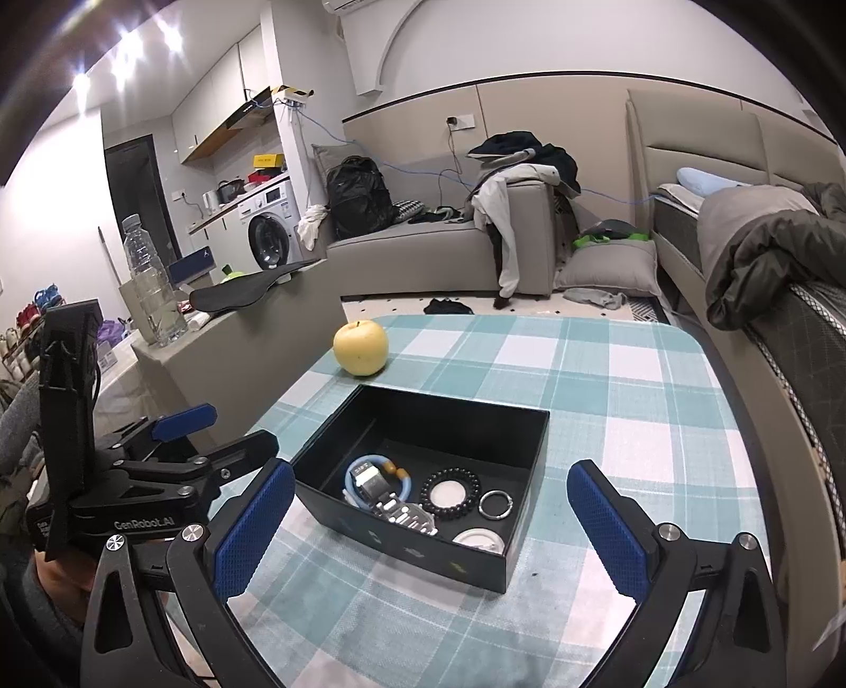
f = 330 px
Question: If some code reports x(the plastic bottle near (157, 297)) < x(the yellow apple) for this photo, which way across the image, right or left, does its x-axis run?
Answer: right

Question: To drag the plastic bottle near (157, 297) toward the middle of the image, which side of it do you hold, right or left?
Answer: right

